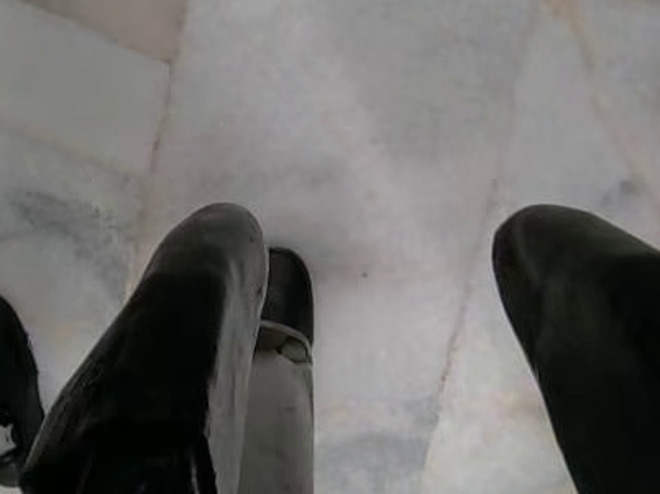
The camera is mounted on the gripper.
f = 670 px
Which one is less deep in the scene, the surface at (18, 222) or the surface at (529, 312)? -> The surface at (529, 312).
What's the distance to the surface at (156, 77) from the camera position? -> 24.2 inches.
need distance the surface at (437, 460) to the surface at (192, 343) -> 25.6 inches.
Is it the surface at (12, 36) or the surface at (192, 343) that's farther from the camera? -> The surface at (12, 36).
